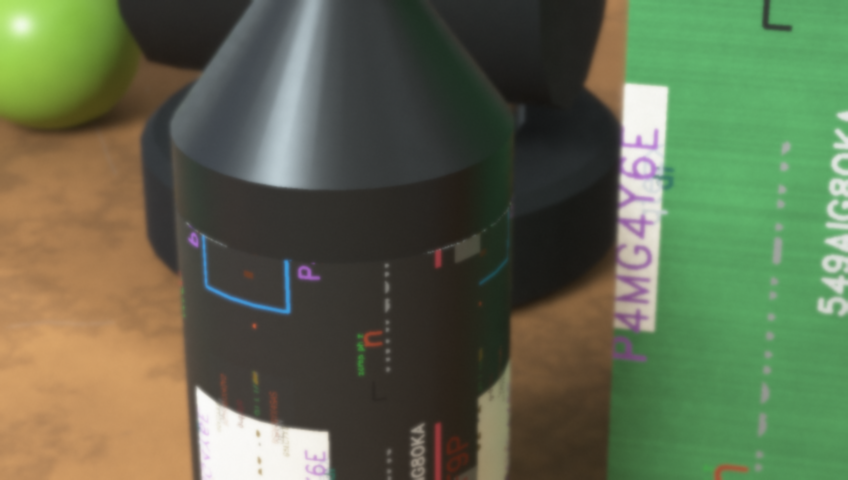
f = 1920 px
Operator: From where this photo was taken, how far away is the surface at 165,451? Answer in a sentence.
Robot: The surface at 165,451 is at a depth of 47.0 cm.
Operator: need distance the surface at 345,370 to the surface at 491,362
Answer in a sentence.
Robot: The distance of the surface at 345,370 from the surface at 491,362 is about 3.4 cm.
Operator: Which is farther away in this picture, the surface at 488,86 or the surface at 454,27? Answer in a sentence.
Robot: Between the surface at 454,27 and the surface at 488,86, the one that lies farther from the camera is the surface at 454,27.
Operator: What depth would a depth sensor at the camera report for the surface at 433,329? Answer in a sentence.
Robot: The surface at 433,329 is at a depth of 37.1 cm.
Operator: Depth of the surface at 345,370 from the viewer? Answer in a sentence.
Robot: Along the camera's viewing axis, the surface at 345,370 is 36.9 cm out.
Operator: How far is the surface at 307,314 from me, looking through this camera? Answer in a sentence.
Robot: Looking through the camera, the surface at 307,314 is about 36.5 cm away.
